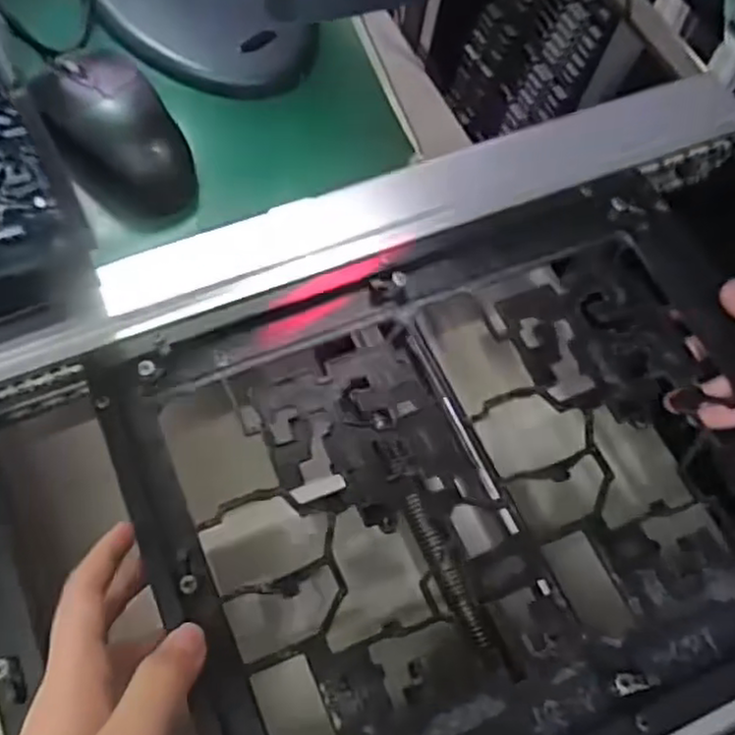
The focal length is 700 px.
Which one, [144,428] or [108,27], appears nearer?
[144,428]

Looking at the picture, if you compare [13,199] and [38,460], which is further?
[38,460]

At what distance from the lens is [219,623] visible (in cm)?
30.1

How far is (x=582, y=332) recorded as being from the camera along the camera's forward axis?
1.287 feet

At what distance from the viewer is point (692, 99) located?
48.1 cm

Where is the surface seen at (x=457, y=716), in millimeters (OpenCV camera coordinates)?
(38, 148, 295)

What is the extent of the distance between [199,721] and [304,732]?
0.049 metres

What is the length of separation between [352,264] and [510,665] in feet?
0.713

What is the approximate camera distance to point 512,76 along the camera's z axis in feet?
2.753

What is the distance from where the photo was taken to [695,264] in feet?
1.334

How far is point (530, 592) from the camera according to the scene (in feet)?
1.060

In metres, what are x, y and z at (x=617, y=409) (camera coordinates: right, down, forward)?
(0.129, 0.022, 0.373)

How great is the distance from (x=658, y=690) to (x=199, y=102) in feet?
1.344

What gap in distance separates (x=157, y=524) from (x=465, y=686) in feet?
0.506

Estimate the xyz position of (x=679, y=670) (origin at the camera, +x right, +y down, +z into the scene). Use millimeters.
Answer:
(135, 133, 310)

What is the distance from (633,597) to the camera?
32.8cm

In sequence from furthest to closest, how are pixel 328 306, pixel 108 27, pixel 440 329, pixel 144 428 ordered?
pixel 440 329 > pixel 108 27 > pixel 328 306 > pixel 144 428

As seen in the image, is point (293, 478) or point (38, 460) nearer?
point (293, 478)

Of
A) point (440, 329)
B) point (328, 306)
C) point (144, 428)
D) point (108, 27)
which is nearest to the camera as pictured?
point (144, 428)

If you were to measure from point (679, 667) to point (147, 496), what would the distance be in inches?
9.82

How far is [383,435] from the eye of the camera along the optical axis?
0.355m

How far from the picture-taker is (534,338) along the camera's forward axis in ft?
1.281

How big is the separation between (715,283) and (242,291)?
258 millimetres
